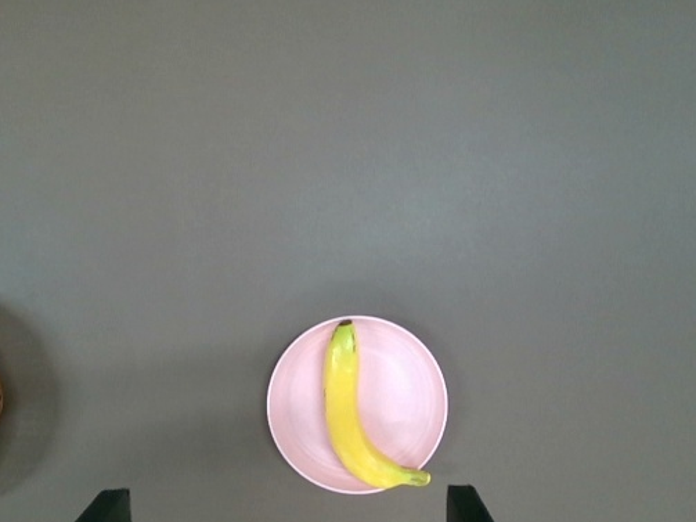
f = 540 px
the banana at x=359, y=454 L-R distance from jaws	right: 52 mm
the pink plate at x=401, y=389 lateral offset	right: 101 mm
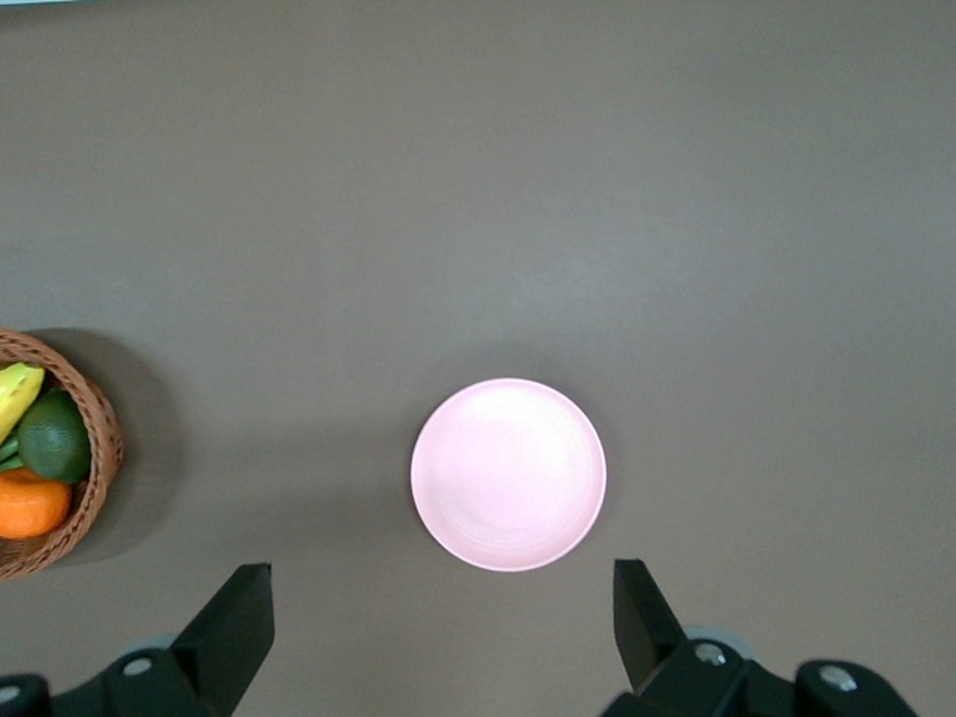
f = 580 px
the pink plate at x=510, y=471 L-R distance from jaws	right: 44 mm
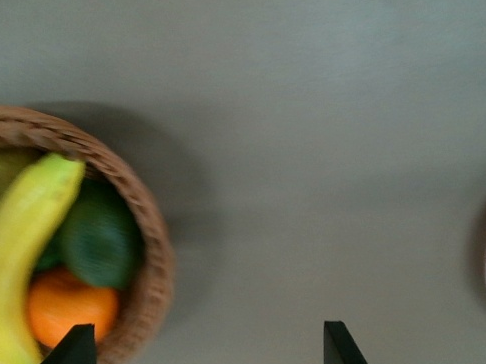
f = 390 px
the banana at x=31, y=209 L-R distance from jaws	left: 129 mm
